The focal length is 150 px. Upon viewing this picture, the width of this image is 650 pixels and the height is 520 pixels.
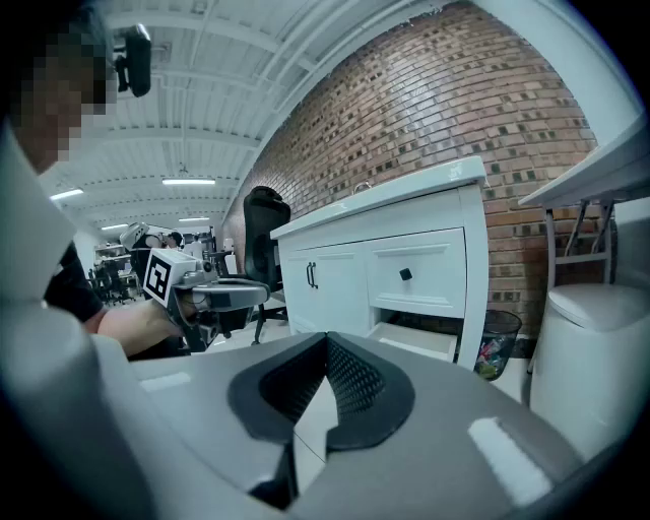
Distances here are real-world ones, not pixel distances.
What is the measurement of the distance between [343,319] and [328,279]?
0.179m

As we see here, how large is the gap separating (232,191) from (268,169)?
276.1 cm

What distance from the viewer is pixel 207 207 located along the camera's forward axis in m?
3.971

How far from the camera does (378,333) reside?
47.7cm

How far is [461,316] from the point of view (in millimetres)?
286

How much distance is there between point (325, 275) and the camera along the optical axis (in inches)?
25.82

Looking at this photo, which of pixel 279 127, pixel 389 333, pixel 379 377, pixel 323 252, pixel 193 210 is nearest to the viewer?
pixel 379 377

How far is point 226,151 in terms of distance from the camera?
2.454m

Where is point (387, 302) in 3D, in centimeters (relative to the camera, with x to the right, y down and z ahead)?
(19.4, 14.0, 44.8)

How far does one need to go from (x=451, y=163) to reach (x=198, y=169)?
4.563 metres

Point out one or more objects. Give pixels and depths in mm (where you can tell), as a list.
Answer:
- open drawer [427, 340]: 381 mm
- small waste bin [495, 343]

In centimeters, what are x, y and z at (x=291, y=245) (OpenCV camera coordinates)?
(-18.6, -6.8, 83.4)

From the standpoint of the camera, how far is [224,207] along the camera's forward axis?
410.6 centimetres

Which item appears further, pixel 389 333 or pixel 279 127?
pixel 279 127

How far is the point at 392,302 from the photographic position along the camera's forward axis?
43.4 cm

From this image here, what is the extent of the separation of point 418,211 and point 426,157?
587 mm

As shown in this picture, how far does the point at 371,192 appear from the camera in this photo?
0.402m

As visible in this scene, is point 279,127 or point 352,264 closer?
point 352,264
